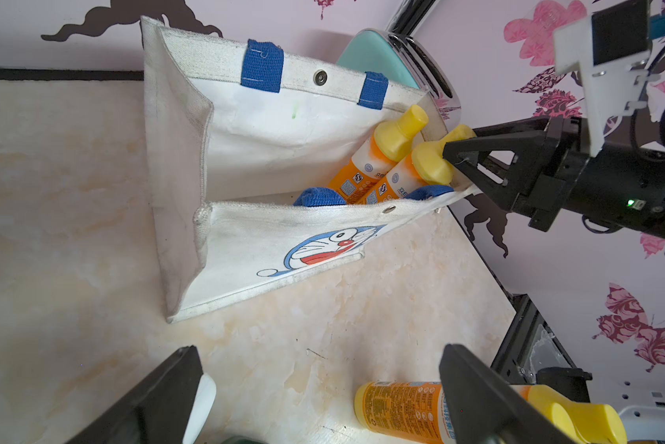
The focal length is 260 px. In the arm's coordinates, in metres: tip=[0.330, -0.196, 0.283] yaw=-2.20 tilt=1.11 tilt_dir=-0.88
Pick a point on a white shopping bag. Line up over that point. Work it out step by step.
White shopping bag: at (258, 118)
Where the gripper would land: (209, 387)
Offset right in the picture ≈ -0.023 m, ignoring height (the point only appears right of the landing spot because of the viewpoint)
Offset up in the picture ≈ 0.212 m
Picture right, in the arm's axes = (cos(yaw), sin(yaw)) = (cos(-2.20), sin(-2.20)) = (-0.589, -0.808)
Picture up, in the arm's axes = (-sin(yaw), cos(yaw)) = (0.808, -0.589)
Move = offset right × picture right + offset up × picture up = -0.023 × (-0.589, -0.808) + 0.212 × (0.808, -0.589) = (0.185, -0.106) m
Goal = tip + move = (0.330, -0.196) + (0.185, -0.106) = (0.515, -0.302) m
Distance to move = √(0.185² + (-0.106)²) = 0.213 m
Lined up before the move (within 0.02 m)? 0.213 ≥ 0.02, so no
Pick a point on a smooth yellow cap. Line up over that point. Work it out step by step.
Smooth yellow cap: at (392, 134)
Where the gripper would land: (209, 387)
Offset right in the picture ≈ 0.132 m
Offset up in the picture ≈ 0.242 m
Picture right, in the arm's axes = (cos(yaw), sin(yaw)) = (cos(-2.20), sin(-2.20)) = (-0.589, -0.808)
Picture up, in the arm's axes = (-sin(yaw), cos(yaw)) = (0.808, -0.589)
Move = offset right × picture right + offset up × picture up = 0.132 × (-0.589, -0.808) + 0.242 × (0.808, -0.589) = (0.118, -0.249) m
Goal = tip + move = (0.330, -0.196) + (0.118, -0.249) = (0.448, -0.445) m
Distance to move = √(0.118² + (-0.249)²) = 0.276 m
Lined up before the move (within 0.02 m)? 0.276 ≥ 0.02, so no
